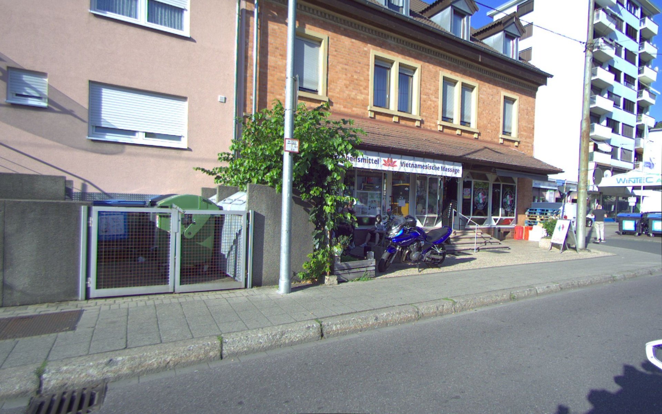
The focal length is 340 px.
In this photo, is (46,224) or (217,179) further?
(217,179)

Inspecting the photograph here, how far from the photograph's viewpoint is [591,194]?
3511 centimetres

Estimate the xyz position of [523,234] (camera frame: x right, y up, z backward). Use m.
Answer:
(9.05, -1.13, -16.16)

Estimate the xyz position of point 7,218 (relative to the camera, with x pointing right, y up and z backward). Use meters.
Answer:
(-3.96, -0.11, -4.12)

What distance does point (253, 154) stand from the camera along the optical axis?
21.8ft

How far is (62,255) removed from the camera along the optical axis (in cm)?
441

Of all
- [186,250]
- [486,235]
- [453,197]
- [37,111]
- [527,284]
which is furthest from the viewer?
[453,197]

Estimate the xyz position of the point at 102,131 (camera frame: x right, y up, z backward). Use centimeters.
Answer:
(-551, 178, -811)

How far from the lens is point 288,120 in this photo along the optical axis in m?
5.30

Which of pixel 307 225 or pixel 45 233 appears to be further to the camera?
pixel 307 225

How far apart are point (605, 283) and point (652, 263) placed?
397 cm

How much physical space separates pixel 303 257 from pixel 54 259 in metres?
3.53

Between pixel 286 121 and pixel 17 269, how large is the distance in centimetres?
390

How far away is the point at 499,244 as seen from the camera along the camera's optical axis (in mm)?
12175

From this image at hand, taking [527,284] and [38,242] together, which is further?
[527,284]

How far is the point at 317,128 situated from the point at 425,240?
334cm

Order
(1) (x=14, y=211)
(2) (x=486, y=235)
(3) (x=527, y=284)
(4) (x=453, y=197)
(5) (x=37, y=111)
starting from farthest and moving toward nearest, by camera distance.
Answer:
(4) (x=453, y=197) → (2) (x=486, y=235) → (5) (x=37, y=111) → (3) (x=527, y=284) → (1) (x=14, y=211)

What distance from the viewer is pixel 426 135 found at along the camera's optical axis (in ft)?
41.5

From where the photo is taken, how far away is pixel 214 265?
6557 mm

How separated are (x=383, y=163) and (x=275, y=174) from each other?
476 cm

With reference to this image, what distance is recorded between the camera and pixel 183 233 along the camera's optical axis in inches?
234

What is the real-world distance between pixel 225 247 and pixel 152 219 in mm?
1506

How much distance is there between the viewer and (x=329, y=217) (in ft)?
20.2
